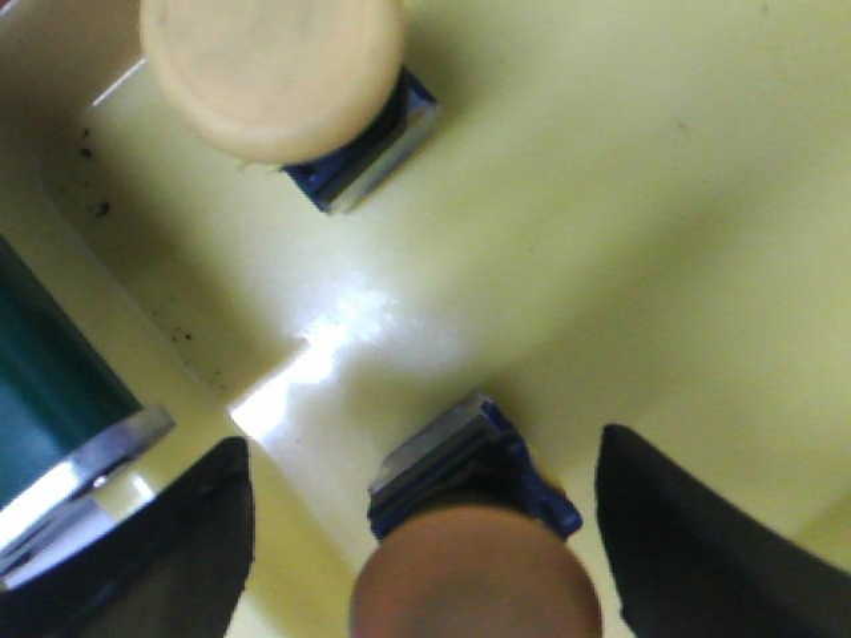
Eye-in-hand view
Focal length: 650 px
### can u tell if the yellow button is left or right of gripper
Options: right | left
left

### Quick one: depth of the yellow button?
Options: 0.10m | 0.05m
0.10m

